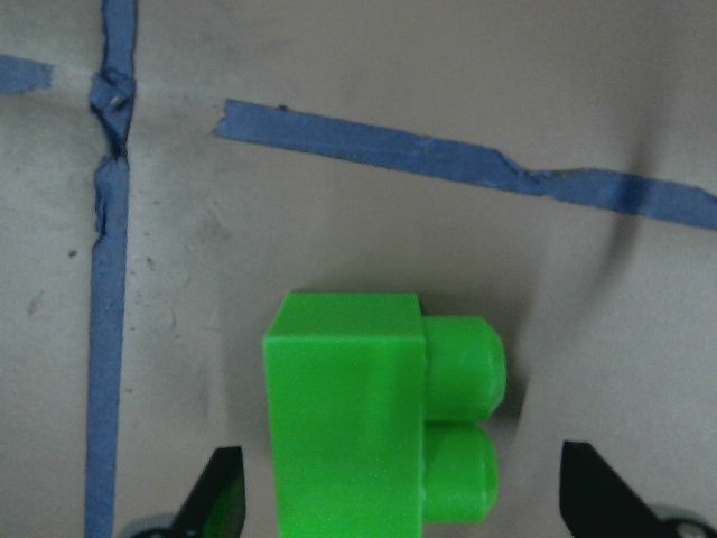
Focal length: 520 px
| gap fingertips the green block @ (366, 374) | 5 cm |
